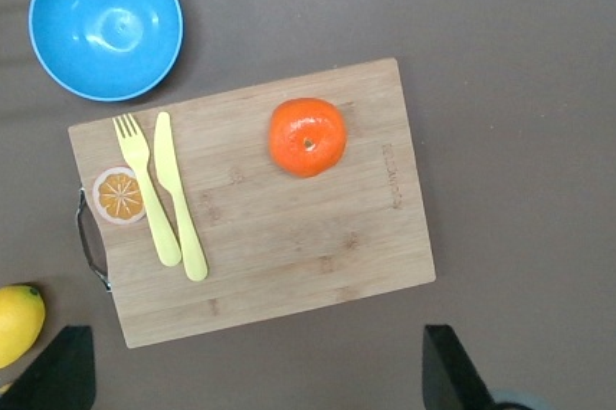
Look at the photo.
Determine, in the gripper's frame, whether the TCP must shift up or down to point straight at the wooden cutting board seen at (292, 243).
It's down.

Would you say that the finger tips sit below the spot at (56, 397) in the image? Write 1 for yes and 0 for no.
0.

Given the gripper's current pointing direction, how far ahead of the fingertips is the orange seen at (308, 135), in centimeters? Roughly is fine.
Estimated 34 centimeters.

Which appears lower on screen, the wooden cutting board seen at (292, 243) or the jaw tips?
The jaw tips are lower in the image.

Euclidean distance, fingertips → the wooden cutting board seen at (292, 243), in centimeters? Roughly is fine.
Estimated at 41 centimeters.

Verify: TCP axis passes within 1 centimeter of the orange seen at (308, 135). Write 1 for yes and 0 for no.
0

